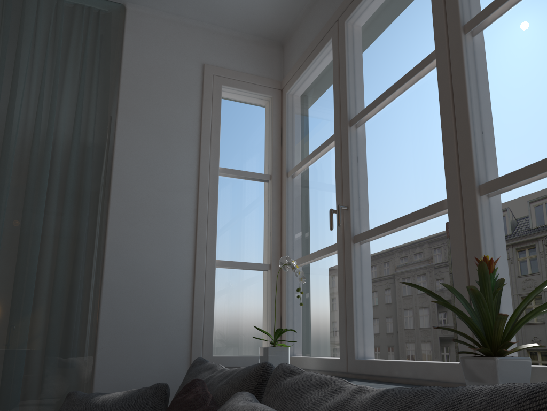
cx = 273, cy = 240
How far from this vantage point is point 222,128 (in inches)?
1174

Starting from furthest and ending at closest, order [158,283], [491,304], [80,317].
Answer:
1. [158,283]
2. [80,317]
3. [491,304]

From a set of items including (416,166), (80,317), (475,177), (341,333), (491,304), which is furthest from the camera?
(416,166)

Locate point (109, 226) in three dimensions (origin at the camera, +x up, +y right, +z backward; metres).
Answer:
(0.07, -0.82, -2.36)

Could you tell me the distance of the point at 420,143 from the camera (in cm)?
2590

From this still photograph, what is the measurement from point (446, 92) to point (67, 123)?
182 cm

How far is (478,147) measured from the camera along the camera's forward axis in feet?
56.1

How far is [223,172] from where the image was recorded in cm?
267

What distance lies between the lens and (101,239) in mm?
2334

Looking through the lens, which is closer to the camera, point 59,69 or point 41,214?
point 41,214

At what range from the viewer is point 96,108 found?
2458 millimetres

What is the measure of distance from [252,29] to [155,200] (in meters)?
1.22

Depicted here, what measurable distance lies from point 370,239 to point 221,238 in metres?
13.2

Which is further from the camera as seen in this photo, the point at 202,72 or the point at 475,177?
the point at 202,72

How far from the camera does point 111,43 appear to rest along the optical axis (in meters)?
2.56

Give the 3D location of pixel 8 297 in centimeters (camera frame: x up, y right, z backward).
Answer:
(-26, -119, -213)

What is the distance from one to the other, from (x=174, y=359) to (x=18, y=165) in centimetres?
120

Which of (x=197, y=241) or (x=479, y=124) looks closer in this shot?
(x=197, y=241)

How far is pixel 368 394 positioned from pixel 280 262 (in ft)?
4.66

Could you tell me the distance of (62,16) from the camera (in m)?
2.49

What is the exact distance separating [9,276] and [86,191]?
53 centimetres

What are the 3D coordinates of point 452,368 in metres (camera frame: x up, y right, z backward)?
(-0.37, 0.53, -1.39)

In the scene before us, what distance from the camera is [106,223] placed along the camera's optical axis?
2.47 metres
